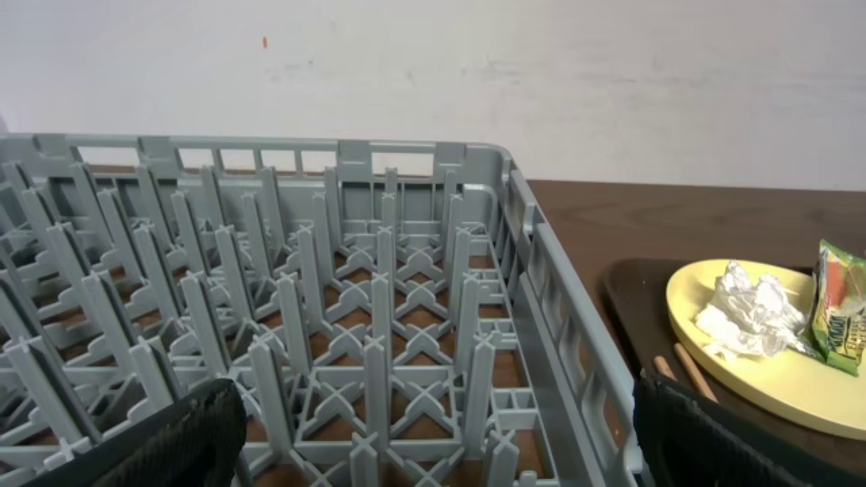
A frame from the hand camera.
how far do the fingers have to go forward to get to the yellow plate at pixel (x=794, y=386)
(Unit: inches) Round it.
6 in.
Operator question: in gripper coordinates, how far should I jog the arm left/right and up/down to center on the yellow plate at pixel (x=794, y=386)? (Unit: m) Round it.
It's 0.25 m to the right and 0.15 m down.
